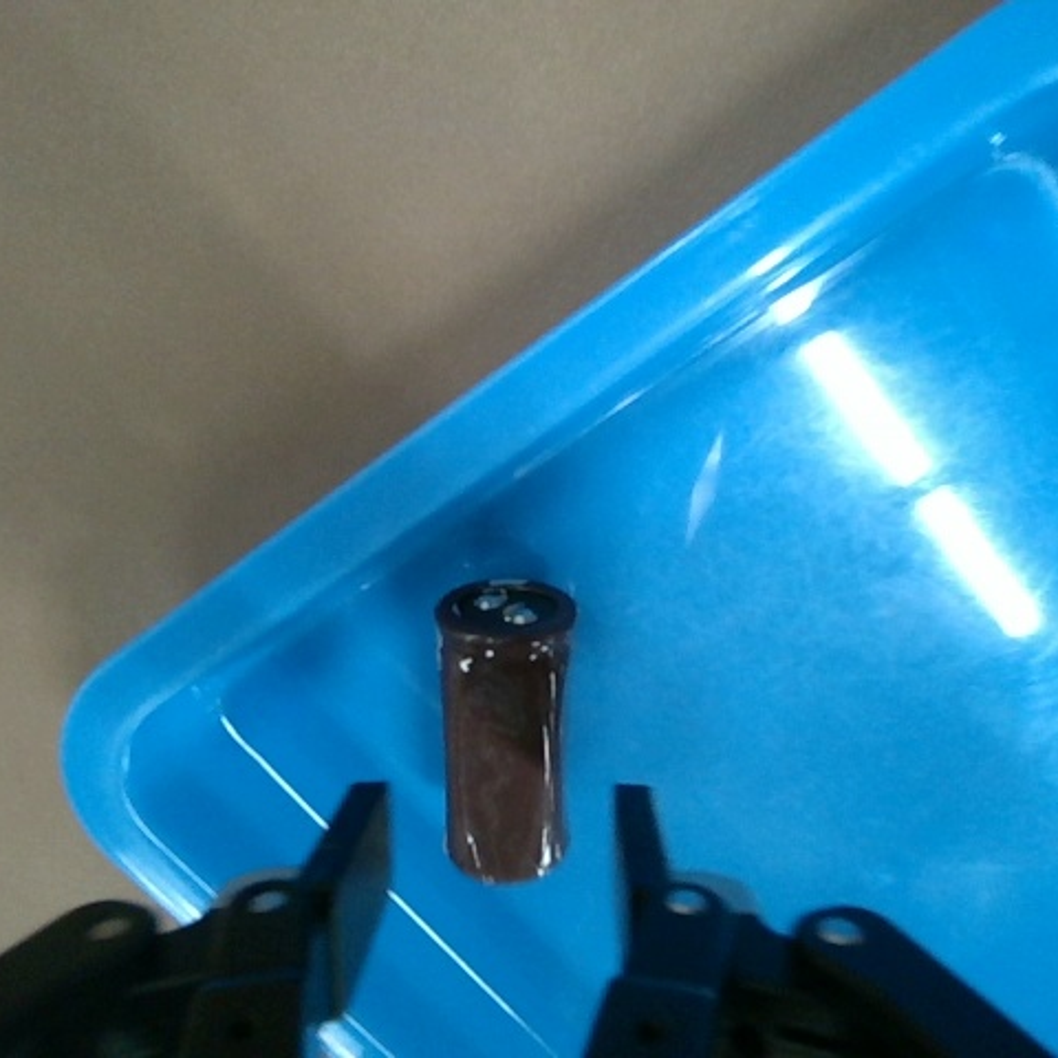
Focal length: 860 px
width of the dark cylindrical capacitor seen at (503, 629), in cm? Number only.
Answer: 2.2
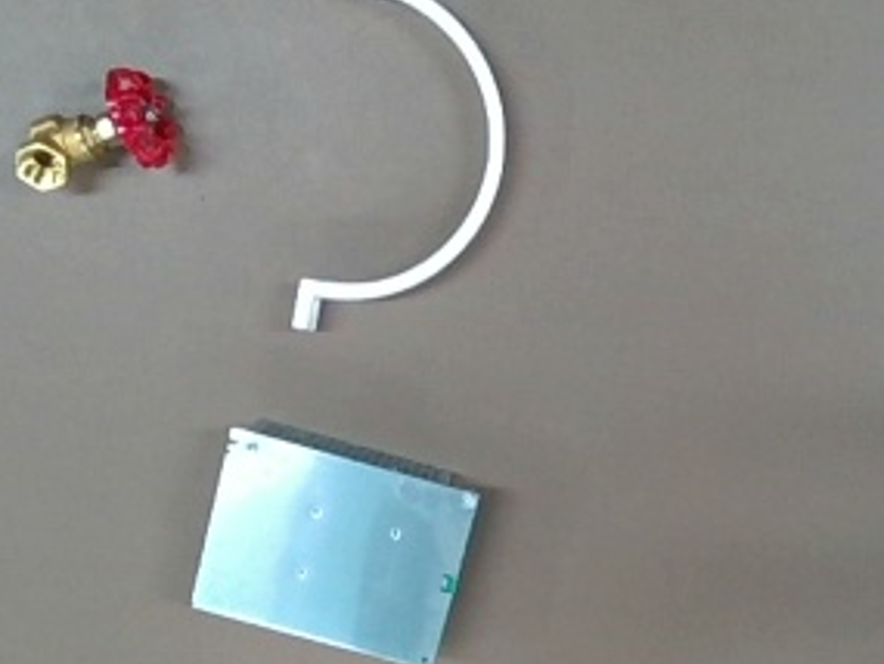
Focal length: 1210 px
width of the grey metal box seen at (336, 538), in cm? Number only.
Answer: 13.1
